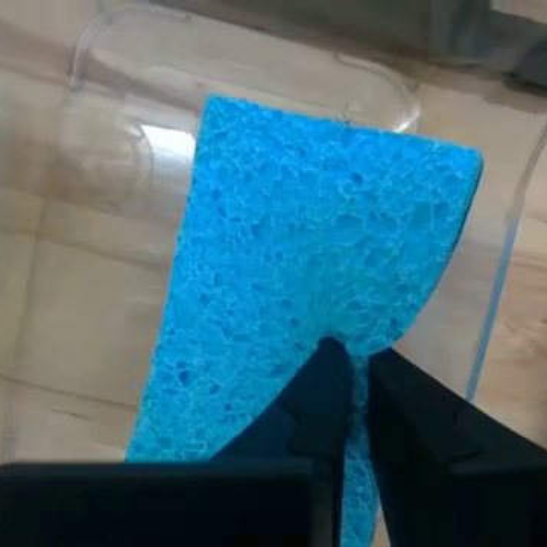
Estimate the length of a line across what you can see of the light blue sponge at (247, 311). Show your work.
True size ≈ 5.1 cm
Edge pixels: (168, 294), (390, 343)
Size in pixels = √((390 - 168)² + (343 - 294)²) = 227 px
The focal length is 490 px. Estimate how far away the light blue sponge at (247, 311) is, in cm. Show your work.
Distance from the camera = focal length · true size / size in pixels = 490 · 5.1 / 227 = 11.0 cm
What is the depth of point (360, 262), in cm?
10.4
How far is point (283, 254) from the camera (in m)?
0.107
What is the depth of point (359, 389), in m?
0.100
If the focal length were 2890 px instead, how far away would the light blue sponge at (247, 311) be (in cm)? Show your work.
Distance from the camera = focal length · true size / size in pixels = 2890 · 5.1 / 227 = 64.9 cm
